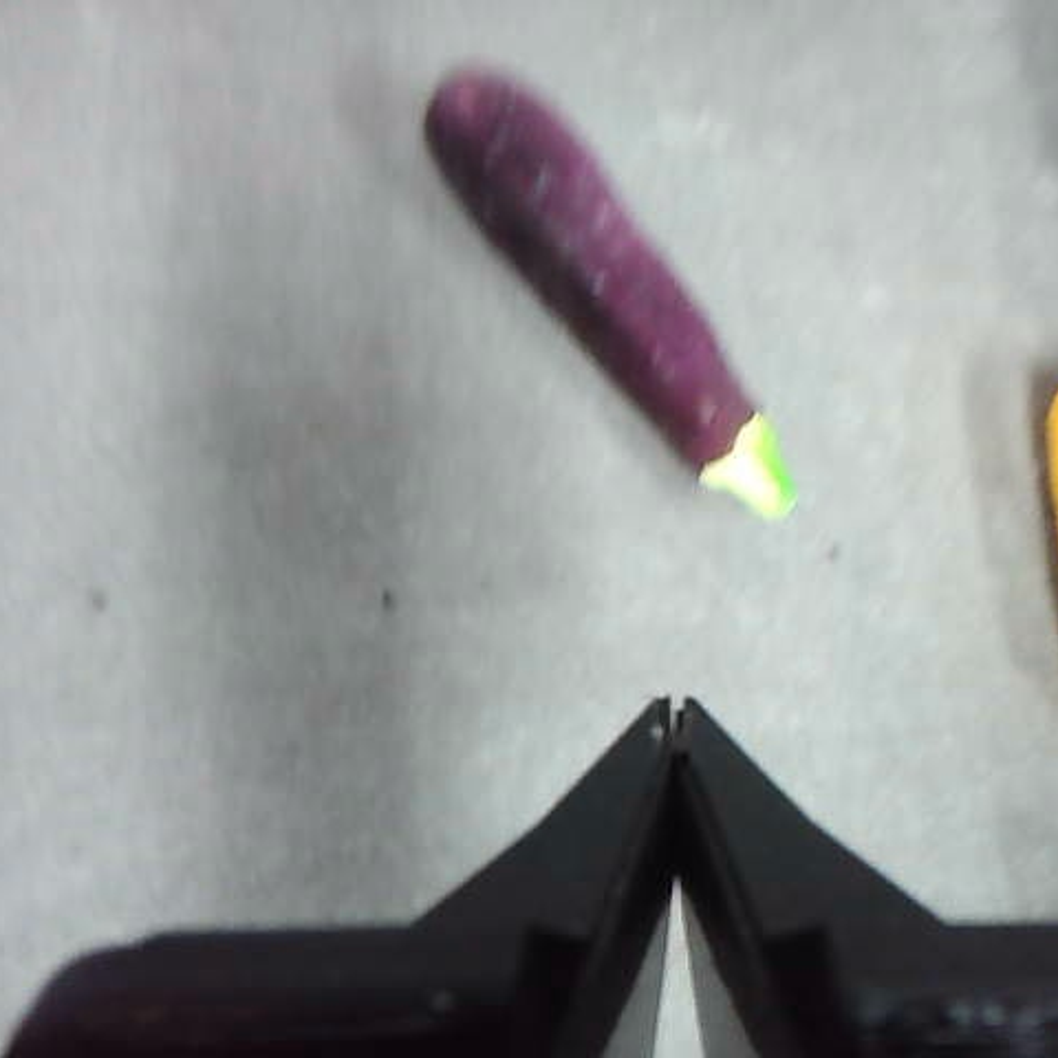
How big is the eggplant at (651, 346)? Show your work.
Real span ≈ 17.0 cm
Edges: (451, 75), (777, 517)
Apparent span = √((777 − 451)² + (517 − 75)²) = 549 px
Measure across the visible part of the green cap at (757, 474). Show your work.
Real span ≈ 2.7 cm
Edges: (731, 449), (792, 507)
Apparent span = √((792 − 731)² + (507 − 449)²) = 84 px
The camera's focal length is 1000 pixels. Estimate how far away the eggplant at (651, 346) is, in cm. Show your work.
Depth = focal length × real span ÷ apparent span = 1000 × 17.0 ÷ 549 = 31.0 cm
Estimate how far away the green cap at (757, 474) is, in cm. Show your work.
Depth = focal length × real span ÷ apparent span = 1000 × 2.7 ÷ 84 = 32.1 cm
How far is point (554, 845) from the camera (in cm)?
9.2
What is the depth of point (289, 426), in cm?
29.2
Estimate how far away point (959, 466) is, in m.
0.364
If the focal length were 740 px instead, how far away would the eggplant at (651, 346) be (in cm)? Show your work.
Depth = focal length × real span ÷ apparent span = 740 × 17.0 ÷ 549 = 22.9 cm
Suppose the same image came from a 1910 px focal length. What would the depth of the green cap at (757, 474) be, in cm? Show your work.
Depth = focal length × real span ÷ apparent span = 1910 × 2.7 ÷ 84 = 61.4 cm
